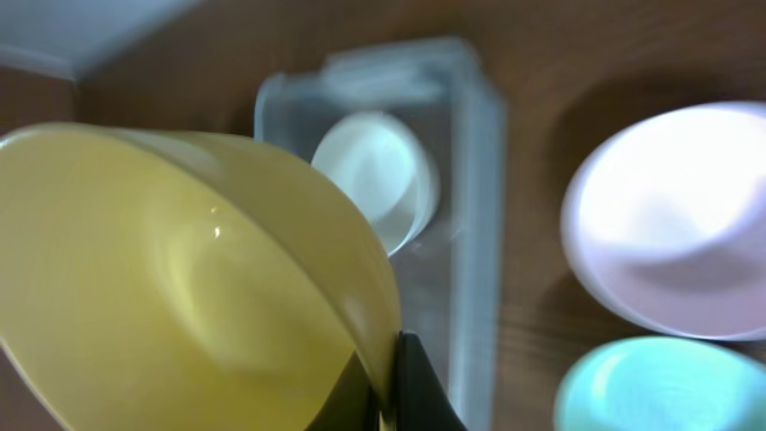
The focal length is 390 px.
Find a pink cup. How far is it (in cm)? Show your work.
Pixel: (663, 216)
Edges: (663, 114), (663, 332)
Apparent size = 332 - 114 = 218 px
Actual size: about 12.7 cm
Depth = focal length * actual size / apparent size = 390 * 12.7 / 218 = 22.7 cm
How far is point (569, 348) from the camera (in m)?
0.283
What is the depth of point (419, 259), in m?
0.361
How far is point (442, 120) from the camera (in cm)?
34.6
